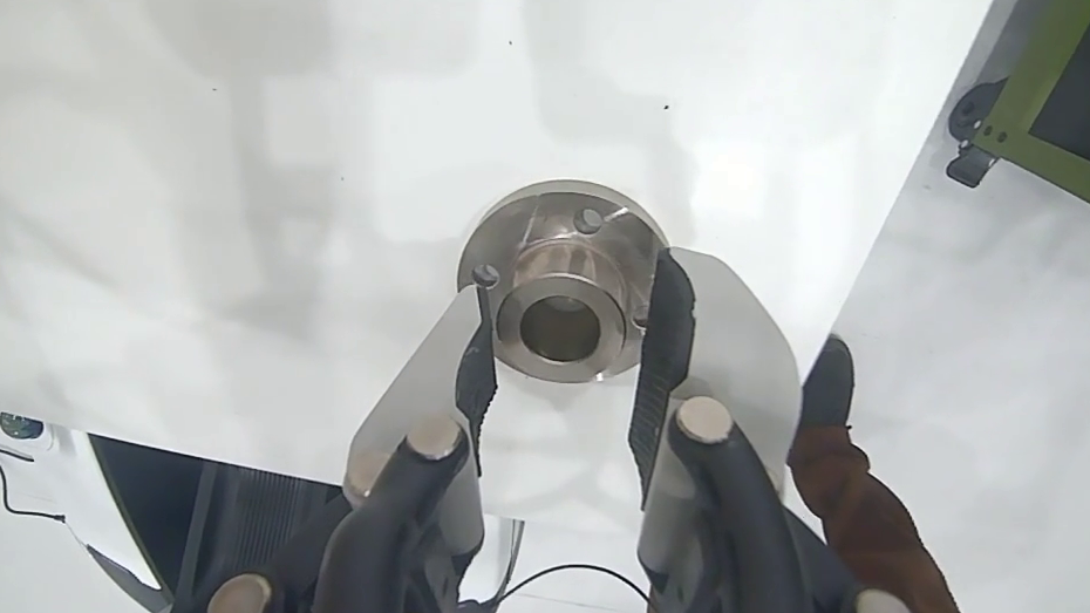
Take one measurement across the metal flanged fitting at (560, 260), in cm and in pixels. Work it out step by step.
True span ≈ 5.0 cm
Opposite edges: (533, 376), (580, 181)
Span in pixels = sqrt((580 - 533)^2 + (376 - 181)^2) = 201 px
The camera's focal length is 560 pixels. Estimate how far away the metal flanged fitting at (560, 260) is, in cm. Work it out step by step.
Depth = focal length * true span / span in pixels = 560 * 5.0 / 201 = 13.9 cm
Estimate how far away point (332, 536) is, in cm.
7.8
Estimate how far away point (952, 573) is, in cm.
112.2
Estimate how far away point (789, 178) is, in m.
0.126
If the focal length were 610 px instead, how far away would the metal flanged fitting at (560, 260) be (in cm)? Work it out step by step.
Depth = focal length * true span / span in pixels = 610 * 5.0 / 201 = 15.2 cm
